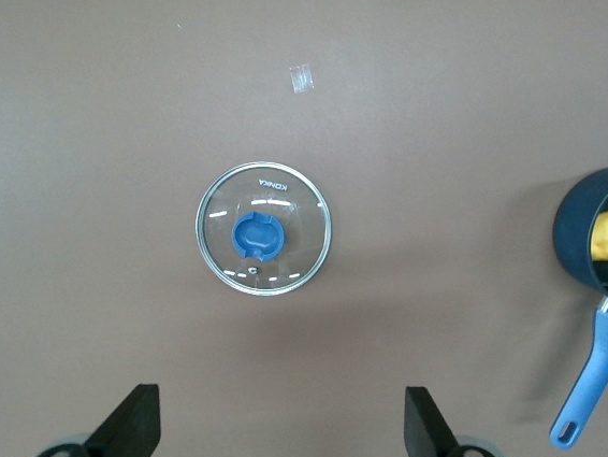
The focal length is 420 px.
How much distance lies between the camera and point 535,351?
0.54 metres

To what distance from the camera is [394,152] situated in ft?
1.68

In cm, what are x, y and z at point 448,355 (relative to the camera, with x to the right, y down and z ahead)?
(19.2, 16.9, 54.6)

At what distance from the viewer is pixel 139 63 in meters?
0.51

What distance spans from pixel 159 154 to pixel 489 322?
1.559 feet

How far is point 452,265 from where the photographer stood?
0.53 meters

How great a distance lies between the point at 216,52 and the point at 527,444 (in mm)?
660

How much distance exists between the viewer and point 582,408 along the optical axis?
0.45m

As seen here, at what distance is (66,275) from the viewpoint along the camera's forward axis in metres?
0.55

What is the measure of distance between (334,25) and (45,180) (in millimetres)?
411

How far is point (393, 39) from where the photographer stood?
492mm

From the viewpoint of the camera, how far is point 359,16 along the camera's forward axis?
491 millimetres

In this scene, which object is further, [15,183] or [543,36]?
[15,183]

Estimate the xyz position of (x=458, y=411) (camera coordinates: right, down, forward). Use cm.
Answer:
(21.1, 25.0, 55.7)

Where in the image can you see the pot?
(592, 256)

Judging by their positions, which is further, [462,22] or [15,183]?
[15,183]

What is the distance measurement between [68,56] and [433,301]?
549 mm

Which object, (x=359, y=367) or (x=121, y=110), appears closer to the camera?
(x=121, y=110)
